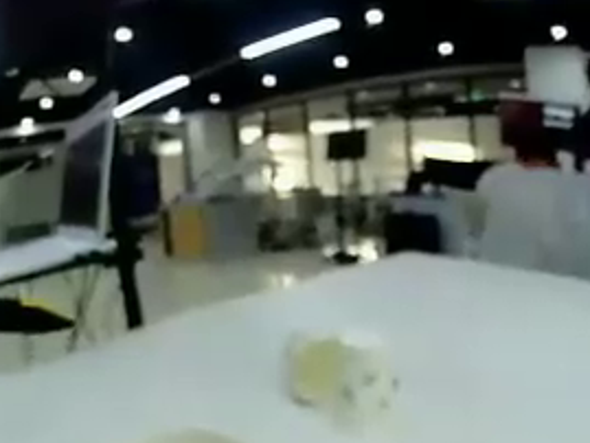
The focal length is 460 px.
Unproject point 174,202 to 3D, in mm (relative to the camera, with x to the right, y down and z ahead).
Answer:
(-1429, -253, 5474)

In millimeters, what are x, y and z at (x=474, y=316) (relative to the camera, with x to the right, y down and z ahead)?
(303, 144, 725)

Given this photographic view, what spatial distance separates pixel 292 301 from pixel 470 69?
17.621 feet

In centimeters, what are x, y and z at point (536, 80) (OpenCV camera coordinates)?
(272.7, -175.8, 464.5)

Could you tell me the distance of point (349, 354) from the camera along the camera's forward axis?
39.1 centimetres

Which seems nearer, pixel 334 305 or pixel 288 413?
pixel 288 413

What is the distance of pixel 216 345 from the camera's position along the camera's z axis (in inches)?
25.08

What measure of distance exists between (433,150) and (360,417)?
18.215 ft

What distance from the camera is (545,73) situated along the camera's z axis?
14.974 ft

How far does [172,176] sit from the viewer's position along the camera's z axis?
5.563 metres

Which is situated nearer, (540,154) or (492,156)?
(540,154)

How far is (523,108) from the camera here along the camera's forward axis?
2.795 metres

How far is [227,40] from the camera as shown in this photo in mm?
5064

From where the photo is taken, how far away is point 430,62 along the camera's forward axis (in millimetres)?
5471

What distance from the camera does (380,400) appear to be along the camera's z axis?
39.4cm

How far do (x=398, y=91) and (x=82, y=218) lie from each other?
212.59 inches

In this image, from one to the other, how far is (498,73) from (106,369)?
5.725 m

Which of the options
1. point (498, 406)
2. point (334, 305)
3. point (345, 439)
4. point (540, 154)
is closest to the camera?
point (345, 439)

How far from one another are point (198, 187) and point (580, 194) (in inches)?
191.97

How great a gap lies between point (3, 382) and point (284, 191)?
519.2 centimetres

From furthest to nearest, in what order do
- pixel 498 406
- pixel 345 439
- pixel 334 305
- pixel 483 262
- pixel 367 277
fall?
1. pixel 483 262
2. pixel 367 277
3. pixel 334 305
4. pixel 498 406
5. pixel 345 439

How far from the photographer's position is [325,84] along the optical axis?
5714 mm

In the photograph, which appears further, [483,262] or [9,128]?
[9,128]
